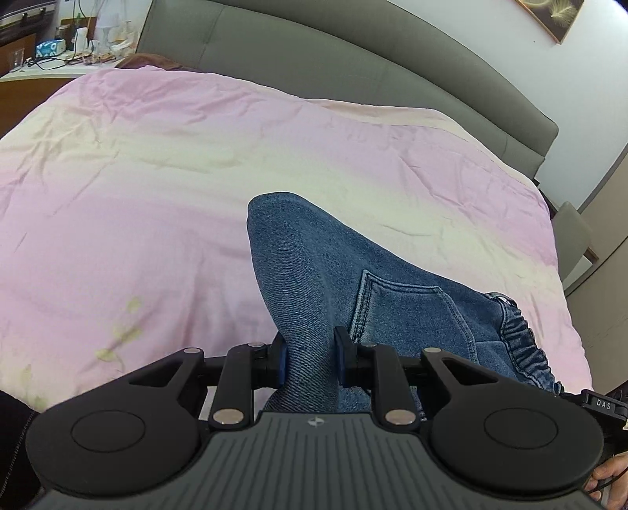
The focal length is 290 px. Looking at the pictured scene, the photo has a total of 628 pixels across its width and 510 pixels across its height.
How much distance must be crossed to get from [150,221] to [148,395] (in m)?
0.216

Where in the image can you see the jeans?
(314, 275)

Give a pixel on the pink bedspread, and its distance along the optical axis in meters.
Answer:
(196,188), 0.282 meters

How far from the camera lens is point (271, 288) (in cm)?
13.5

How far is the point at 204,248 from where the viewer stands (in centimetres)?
24.4

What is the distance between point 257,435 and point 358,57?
113.8 cm

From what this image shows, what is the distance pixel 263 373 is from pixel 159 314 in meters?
0.138

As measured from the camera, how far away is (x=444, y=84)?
918 millimetres

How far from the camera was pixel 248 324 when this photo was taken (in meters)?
0.218

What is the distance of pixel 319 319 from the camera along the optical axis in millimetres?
130

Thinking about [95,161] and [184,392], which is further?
[95,161]

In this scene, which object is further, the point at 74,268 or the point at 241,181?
the point at 241,181

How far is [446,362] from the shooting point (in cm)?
8.8

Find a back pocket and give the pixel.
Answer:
(408, 314)

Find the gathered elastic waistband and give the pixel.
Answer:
(522, 337)

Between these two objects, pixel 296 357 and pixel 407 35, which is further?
pixel 407 35

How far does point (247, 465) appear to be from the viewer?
0.145 ft

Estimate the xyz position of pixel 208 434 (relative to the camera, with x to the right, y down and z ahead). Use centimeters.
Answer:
(-2.6, 4.0, 5.4)

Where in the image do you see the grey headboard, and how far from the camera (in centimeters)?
[353, 71], 90.4 centimeters

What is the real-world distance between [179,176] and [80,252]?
141mm

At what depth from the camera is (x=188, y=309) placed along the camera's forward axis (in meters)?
0.202

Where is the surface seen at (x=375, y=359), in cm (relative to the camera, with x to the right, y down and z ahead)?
(1.8, 3.4, 9.3)
